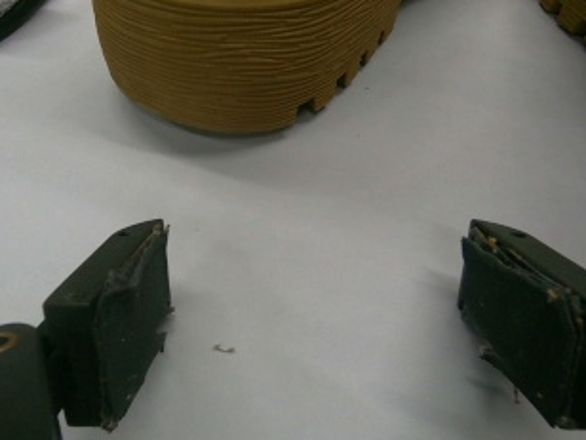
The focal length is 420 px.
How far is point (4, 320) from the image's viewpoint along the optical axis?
0.10m

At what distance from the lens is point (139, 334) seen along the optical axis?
73mm

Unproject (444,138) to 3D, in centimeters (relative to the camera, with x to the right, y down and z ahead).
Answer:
(5.1, -2.8, 14.3)

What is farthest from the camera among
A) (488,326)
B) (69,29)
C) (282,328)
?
(69,29)

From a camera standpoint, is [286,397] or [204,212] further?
[204,212]

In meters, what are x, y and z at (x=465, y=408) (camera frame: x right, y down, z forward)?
(0.038, 0.042, 0.093)

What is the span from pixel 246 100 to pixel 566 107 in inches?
4.61

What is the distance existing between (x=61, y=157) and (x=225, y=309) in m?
0.08

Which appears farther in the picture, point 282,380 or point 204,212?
point 204,212

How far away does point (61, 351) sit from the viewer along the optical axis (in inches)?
2.37

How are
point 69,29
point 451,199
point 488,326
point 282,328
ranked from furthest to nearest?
point 69,29 > point 451,199 > point 282,328 > point 488,326

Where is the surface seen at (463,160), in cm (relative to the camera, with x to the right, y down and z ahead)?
(5.5, -1.9, 13.7)

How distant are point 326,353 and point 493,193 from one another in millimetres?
73

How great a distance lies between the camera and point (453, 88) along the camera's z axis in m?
0.16

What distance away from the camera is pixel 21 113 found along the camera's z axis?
14.5 centimetres

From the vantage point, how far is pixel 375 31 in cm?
15.6

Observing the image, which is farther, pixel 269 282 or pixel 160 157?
pixel 160 157

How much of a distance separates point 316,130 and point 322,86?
0.01 meters

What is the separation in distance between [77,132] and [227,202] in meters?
0.06

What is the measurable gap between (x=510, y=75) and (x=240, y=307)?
139 mm

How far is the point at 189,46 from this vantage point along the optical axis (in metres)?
0.11

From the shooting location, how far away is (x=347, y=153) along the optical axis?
0.450ft

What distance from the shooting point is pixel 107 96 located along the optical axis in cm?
15.1
